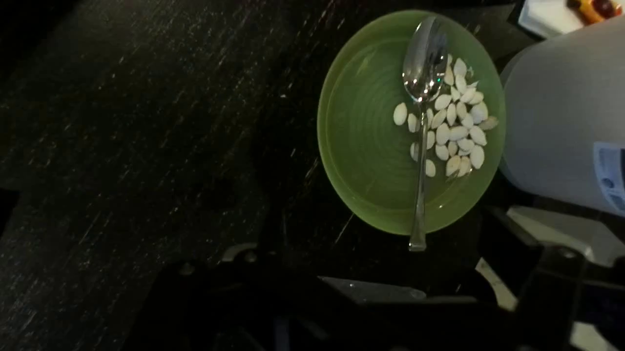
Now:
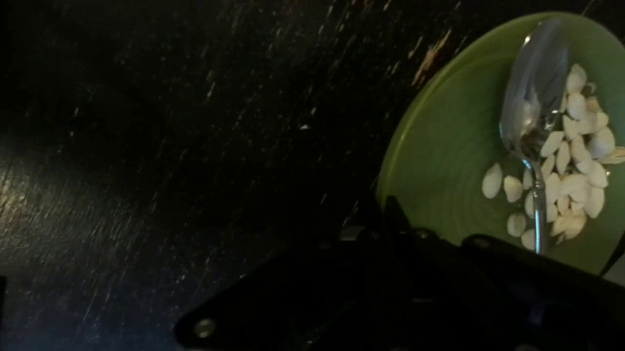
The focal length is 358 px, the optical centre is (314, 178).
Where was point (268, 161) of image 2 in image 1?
[255, 118]
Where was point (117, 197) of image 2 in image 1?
[137, 130]
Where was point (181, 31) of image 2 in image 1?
[208, 18]
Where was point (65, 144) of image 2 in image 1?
[107, 82]
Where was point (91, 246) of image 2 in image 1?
[104, 171]
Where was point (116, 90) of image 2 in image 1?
[155, 49]
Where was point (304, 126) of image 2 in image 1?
[283, 95]
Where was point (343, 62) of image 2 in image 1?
[311, 56]
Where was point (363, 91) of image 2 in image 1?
[323, 77]
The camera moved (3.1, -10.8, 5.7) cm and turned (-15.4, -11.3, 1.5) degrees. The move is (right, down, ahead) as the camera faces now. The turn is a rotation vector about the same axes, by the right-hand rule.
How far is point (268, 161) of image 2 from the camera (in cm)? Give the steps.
Match in image 1: (255, 118)
Lens distortion: small
Without the rotation = (255, 118) rotated by (15.4, 11.3, -1.5) degrees = (322, 14)
Parallax in y = 14 − 161 = -147 px
Pixels from centre = 14 − 178 = -164 px
Depth = (focal length × move down − pixels from centre × move ahead) ÷ parallax = (358 × (-10.8) − (-164) × 5.7) ÷ (-147) = (-3866.4 − (-934.8)) ÷ (-147) = -2931.6 ÷ (-147) = 19.9 cm
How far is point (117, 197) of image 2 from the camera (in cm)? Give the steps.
Match in image 1: (137, 130)
Lens distortion: small
Without the rotation = (137, 130) rotated by (15.4, 11.3, -1.5) degrees = (207, 37)
Parallax in y = 37 − 197 = -160 px
Pixels from centre = 37 − 178 = -141 px
Depth = (focal length × move down − pixels from centre × move ahead) ÷ parallax = (358 × (-10.8) − (-141) × 5.7) ÷ (-160) = (-3866.4 − (-803.7)) ÷ (-160) = -3062.7 ÷ (-160) = 19.1 cm
